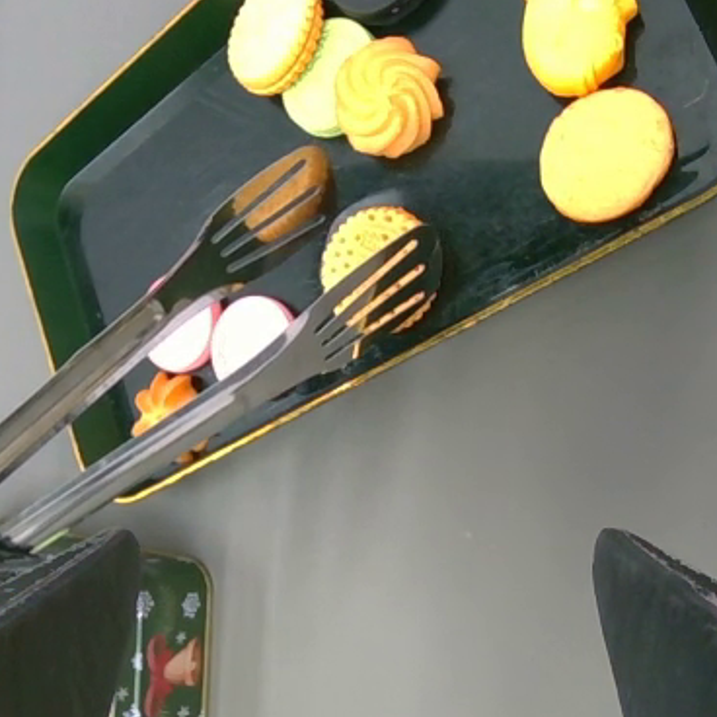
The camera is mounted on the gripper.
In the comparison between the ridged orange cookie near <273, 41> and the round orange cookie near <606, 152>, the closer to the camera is the round orange cookie.
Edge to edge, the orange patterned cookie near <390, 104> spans 37 mm.
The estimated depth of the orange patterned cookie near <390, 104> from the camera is 277 mm.
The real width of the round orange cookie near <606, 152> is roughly 42 mm.
